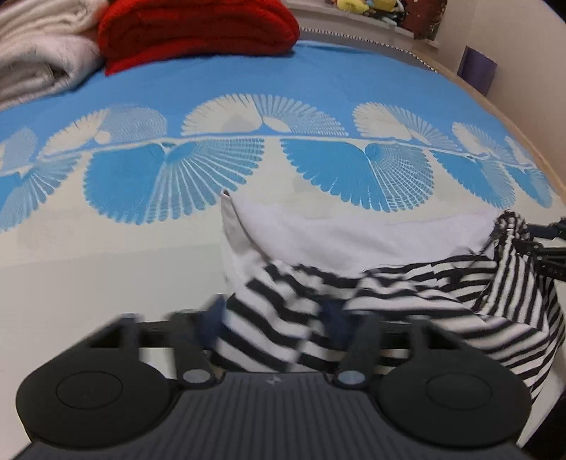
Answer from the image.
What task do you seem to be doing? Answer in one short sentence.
I seem to be handling a piece of clothing or cloth on a bed, perhaps to fold it or spread it out.
How far is it from pixel (193, 357) over to the bed cover at pixel (247, 88)? Reply in plain English.
Between pixel (193, 357) and the bed cover at pixel (247, 88), the distance is 22 inches.
How far does the bed cover at pixel (247, 88) lie from the point of view of this shot? Reply in plain English.
From where the picture was taken, the bed cover at pixel (247, 88) is about 20 inches away.
How far is pixel (193, 357) from where the picture was taken? Reply in plain English.
Looking through the camera, pixel (193, 357) is about 3 inches away.
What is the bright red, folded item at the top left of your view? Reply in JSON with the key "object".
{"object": "folded blanket or towel"}
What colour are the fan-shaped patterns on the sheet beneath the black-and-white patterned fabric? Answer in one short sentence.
The fan shapes are mostly blue, with some in cream or white.
From pixel (63, 324), how far is pixel (171, 294)? Reply in plain English.
The real-world distance between pixel (63, 324) and pixel (171, 294) is approximately 5 inches.
